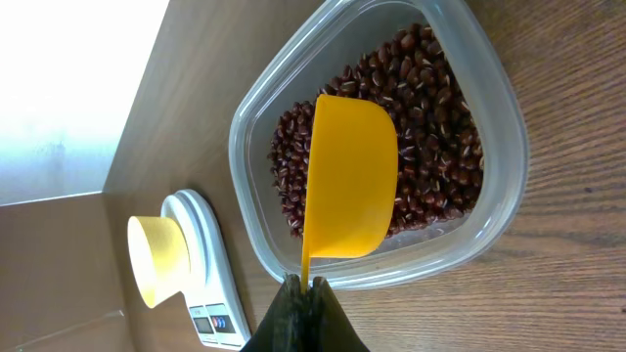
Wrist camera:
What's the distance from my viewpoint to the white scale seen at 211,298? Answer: It's roughly 0.407m from the lens.
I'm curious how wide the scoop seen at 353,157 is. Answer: 0.029m wide.
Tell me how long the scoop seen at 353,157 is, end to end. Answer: I'd say 0.056m.
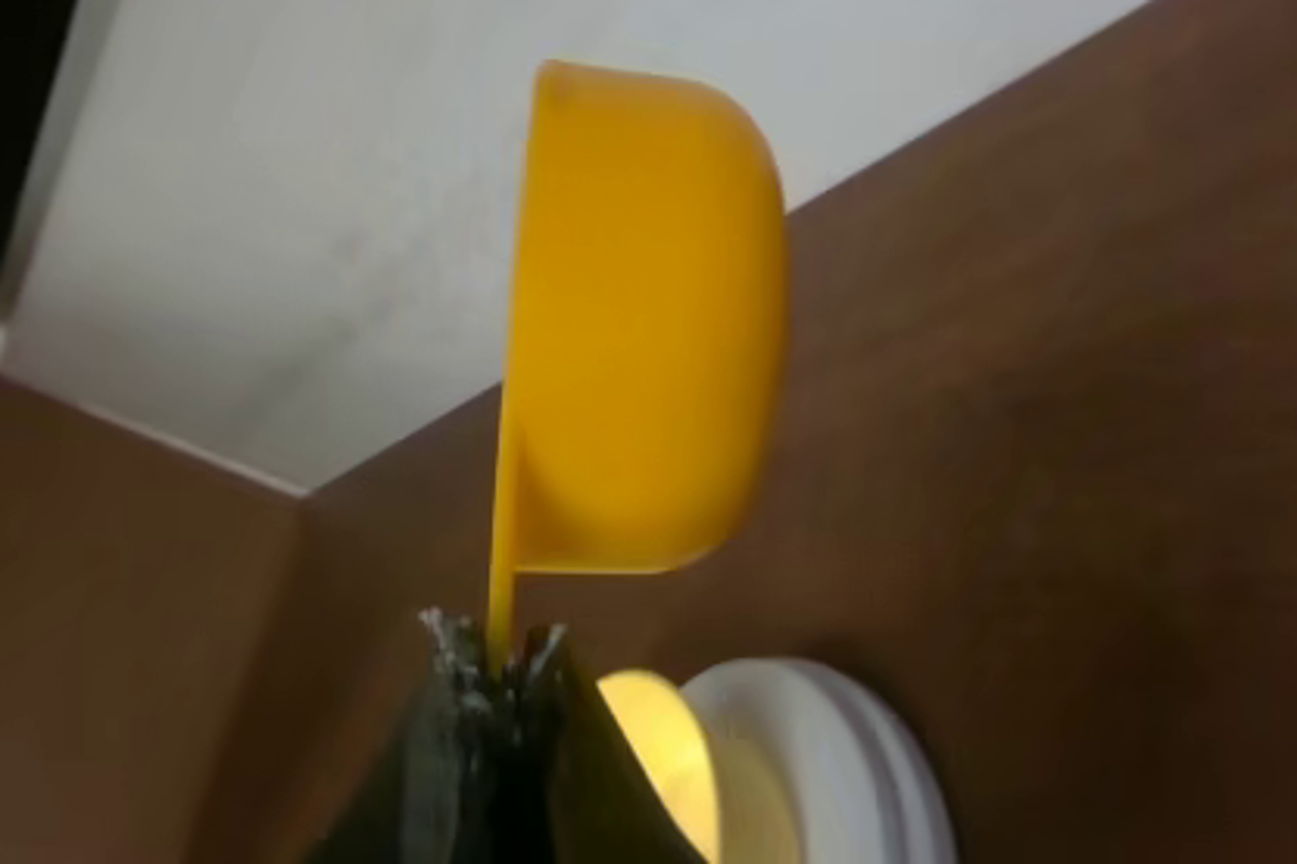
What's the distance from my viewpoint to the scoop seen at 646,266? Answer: It's roughly 0.100m from the lens.
